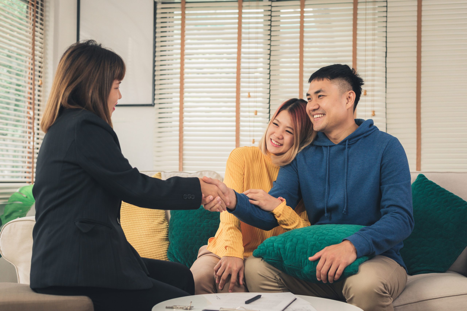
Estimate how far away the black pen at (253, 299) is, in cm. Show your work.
Edges: (244, 303), (261, 295)
Actual span across the view ~ 5.3 cm
Span in pixels = sqrt((261 - 244)**2 + (303 - 295)**2) = 19 px
Focal length ~ 340 px
Depth = focal length * actual span / span in pixels = 340 * 5.3 / 19 = 94.8 cm
